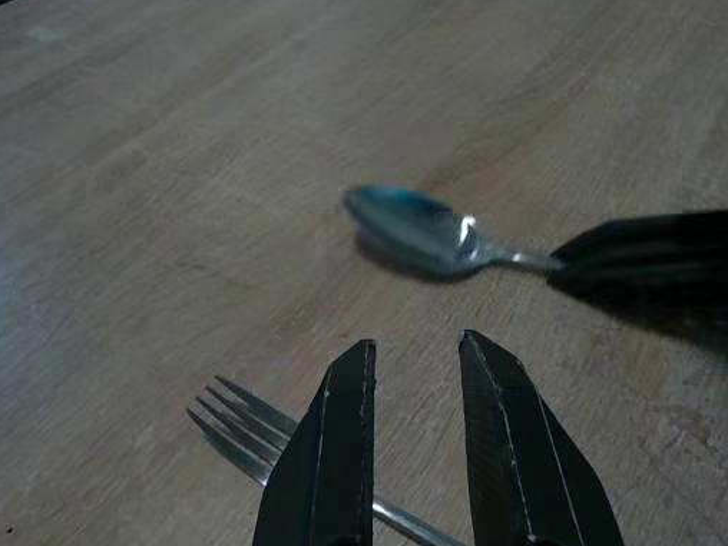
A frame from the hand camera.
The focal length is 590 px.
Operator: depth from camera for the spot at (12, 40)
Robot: roughly 42.1 cm
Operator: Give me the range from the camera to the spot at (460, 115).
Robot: roughly 33.8 cm
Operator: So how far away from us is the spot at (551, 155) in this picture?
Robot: roughly 31.0 cm
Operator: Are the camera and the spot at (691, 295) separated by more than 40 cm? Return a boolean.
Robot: false
